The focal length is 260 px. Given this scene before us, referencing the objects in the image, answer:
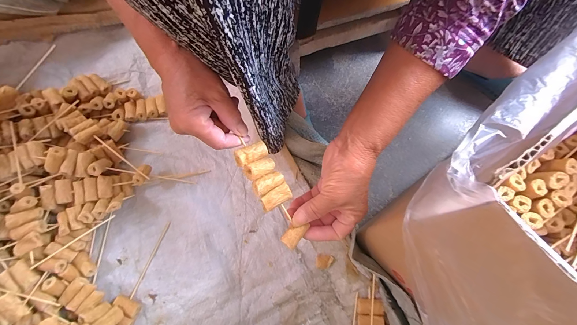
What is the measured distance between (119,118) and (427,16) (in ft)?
1.647

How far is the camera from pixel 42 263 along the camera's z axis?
0.375m

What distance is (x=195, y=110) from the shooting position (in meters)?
0.266

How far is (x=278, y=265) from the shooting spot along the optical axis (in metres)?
0.409

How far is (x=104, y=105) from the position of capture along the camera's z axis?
47.4 centimetres

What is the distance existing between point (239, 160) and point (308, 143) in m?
0.109

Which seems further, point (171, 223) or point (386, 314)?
point (171, 223)

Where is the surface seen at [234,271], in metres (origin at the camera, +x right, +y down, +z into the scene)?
(-0.086, 0.174, 0.410)

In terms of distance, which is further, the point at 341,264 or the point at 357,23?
the point at 357,23

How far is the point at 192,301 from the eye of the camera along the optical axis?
0.395 m

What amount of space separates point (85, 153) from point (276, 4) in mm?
389

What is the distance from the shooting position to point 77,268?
0.395 m

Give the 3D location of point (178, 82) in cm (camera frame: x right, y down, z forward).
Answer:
(-11.3, -8.2, 26.5)

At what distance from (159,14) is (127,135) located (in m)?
0.357

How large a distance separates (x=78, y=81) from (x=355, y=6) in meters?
0.503

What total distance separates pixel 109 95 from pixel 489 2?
576 millimetres

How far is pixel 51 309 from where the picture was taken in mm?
378

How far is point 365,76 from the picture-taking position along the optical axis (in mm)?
530

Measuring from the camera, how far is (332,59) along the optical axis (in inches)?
21.38

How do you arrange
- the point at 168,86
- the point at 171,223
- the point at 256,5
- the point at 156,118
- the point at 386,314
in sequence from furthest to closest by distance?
1. the point at 156,118
2. the point at 171,223
3. the point at 386,314
4. the point at 168,86
5. the point at 256,5

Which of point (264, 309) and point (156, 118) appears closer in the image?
point (264, 309)

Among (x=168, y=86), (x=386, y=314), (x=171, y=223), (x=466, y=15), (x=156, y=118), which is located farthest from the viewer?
(x=156, y=118)

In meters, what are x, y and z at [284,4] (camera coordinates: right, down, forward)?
(-0.004, -0.134, 0.219)
